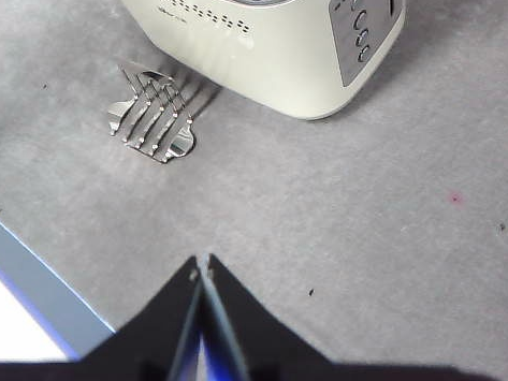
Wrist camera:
Relative to my fingertips, how far to the side is the toaster, in mm? I'd say 51 mm right.
Please tell me the depth of the toaster as seen from the camera. Measure in mm. Maybe 299 mm.
Up-down offset from the TCP line to the toaster, per the wrist camera, in mm? Should be 56 mm up.
